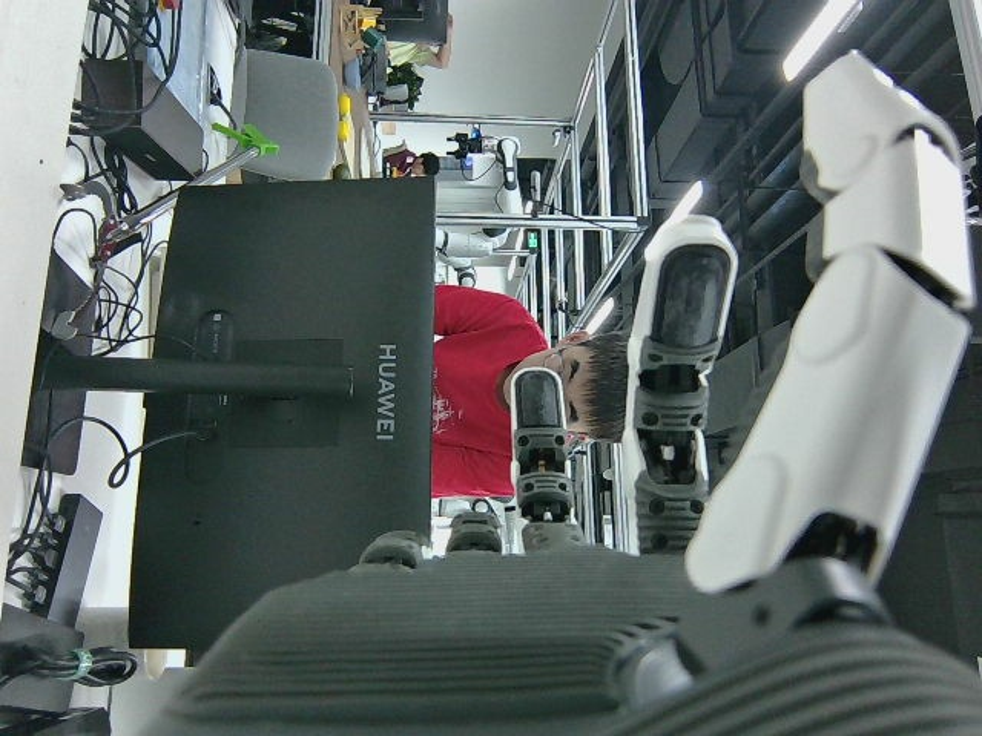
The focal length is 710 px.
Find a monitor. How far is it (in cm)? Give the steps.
Pixel: (292, 275)
Edges: (145, 413), (429, 418)
Size in pixels = √((429 − 145)² + (418 − 413)²) = 284 px
Real size ≈ 32.4 cm
Distance = focal length × real size ÷ size in pixels = 710 × 32.4 ÷ 284 = 81.0 cm
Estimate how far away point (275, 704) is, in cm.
8.6
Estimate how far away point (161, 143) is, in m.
0.92
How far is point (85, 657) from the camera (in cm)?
69.2
